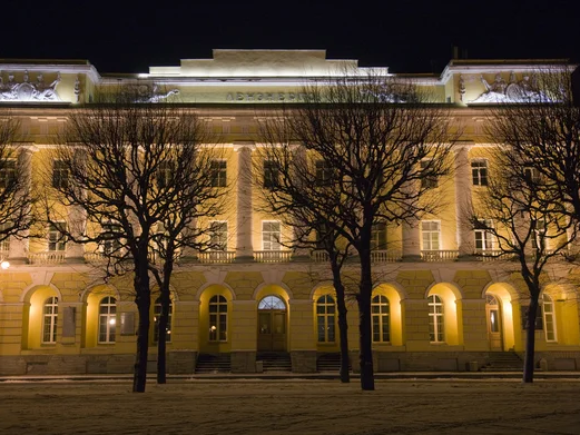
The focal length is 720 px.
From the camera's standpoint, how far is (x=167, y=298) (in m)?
32.7

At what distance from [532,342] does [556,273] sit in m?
15.1

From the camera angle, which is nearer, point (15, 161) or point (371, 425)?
point (371, 425)

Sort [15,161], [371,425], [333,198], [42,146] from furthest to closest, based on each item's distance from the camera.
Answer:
[42,146], [15,161], [333,198], [371,425]

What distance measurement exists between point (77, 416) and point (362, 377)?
36.5 ft

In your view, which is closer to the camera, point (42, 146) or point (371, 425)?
point (371, 425)

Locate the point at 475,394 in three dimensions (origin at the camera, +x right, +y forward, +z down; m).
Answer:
(5.21, 20.40, 4.96)

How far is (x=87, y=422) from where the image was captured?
14868 mm

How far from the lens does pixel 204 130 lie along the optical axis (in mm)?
42536

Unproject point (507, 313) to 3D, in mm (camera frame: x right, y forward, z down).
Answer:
(13531, 45394, 5969)

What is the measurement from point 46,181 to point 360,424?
29418 mm

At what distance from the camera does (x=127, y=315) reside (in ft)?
139

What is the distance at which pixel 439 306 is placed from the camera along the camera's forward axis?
4490 cm

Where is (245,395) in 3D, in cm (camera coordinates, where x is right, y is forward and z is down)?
(-126, 2048, 505)

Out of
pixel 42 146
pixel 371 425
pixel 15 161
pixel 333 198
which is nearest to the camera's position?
pixel 371 425

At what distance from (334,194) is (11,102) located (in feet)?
86.1

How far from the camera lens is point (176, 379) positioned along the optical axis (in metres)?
35.6

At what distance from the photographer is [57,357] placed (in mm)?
41872

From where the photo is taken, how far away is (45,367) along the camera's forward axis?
41.7 meters

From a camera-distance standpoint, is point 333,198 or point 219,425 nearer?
point 219,425

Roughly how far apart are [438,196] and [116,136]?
77.3ft

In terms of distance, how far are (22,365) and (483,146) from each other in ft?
101

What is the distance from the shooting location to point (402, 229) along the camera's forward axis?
44.7m
